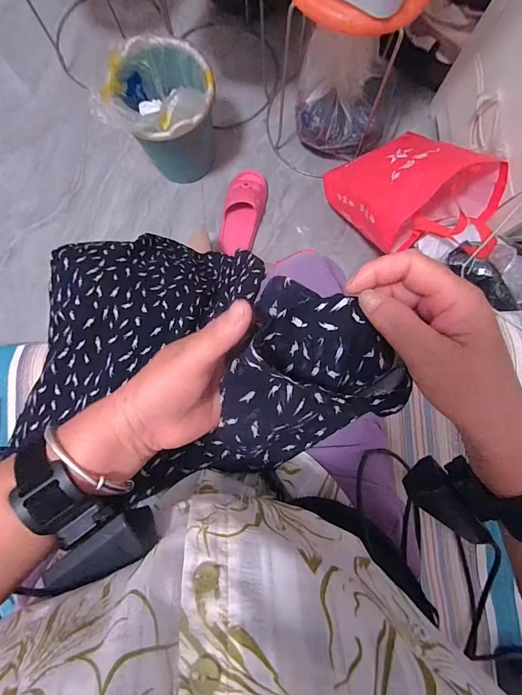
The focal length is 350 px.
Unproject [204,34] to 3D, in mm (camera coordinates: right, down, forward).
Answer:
(-183, -1021, 1144)

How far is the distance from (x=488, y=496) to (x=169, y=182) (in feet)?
3.70

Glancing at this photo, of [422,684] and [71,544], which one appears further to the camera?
[71,544]

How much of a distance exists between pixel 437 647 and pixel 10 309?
1211 mm

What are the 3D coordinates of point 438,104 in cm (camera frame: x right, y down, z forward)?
(53.6, -73.7, 106.1)

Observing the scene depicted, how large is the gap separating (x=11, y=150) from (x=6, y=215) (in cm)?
23.4

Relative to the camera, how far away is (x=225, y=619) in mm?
170

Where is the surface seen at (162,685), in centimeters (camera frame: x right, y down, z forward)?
(-4.1, 14.1, 14.6)

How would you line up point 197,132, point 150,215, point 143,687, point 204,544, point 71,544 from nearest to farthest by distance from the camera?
point 143,687
point 204,544
point 71,544
point 197,132
point 150,215

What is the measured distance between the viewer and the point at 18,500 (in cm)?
21.2

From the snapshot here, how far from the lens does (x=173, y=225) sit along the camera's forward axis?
41.07 inches

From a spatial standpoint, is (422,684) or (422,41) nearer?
(422,684)

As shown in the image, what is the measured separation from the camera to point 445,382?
20.2cm

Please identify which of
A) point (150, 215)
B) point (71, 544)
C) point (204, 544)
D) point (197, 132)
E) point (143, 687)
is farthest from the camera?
point (150, 215)

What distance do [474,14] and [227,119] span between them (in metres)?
0.69

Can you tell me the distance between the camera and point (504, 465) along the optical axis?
8.10 inches

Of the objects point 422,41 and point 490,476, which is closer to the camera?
point 490,476

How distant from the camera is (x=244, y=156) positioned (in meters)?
1.09

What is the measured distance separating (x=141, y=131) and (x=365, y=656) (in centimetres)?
96.1

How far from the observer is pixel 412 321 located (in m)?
0.21

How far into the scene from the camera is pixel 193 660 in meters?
0.15

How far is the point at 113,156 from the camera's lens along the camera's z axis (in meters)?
1.09

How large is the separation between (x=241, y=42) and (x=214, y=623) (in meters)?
1.52
